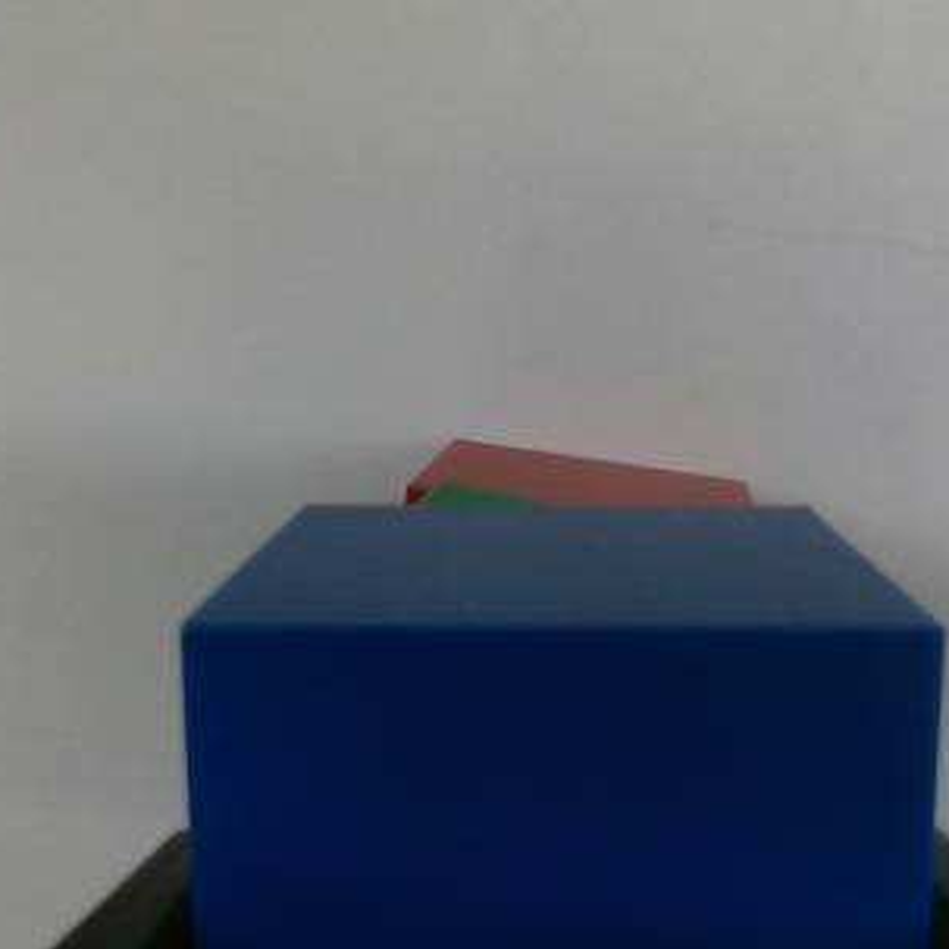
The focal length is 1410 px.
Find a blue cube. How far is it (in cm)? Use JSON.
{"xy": [565, 718], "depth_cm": 9.8}
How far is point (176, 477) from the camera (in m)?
0.237
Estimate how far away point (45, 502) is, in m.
0.239
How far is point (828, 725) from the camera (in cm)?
10.0
